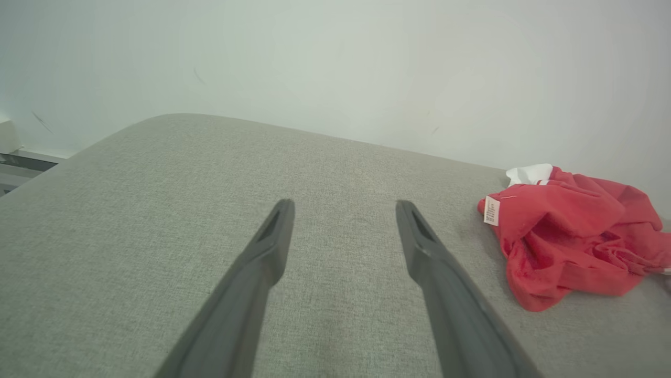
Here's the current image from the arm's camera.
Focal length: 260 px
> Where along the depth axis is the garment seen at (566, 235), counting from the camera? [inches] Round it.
10
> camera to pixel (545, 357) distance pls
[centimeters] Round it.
19
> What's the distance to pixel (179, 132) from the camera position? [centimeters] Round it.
38
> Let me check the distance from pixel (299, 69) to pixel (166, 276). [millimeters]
525
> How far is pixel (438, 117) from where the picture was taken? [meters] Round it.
0.63
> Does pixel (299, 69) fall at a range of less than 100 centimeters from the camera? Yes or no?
Yes
